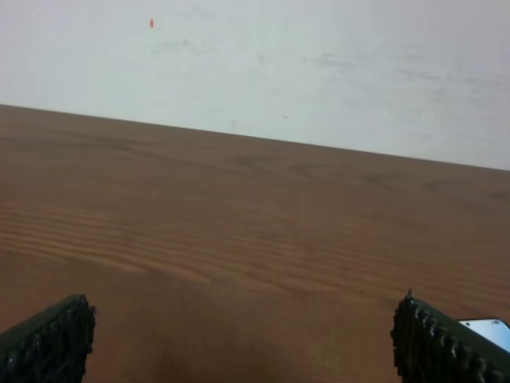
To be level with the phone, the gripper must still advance six inches.
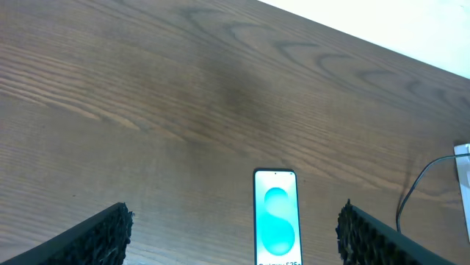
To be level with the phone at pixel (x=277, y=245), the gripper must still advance seven inches.
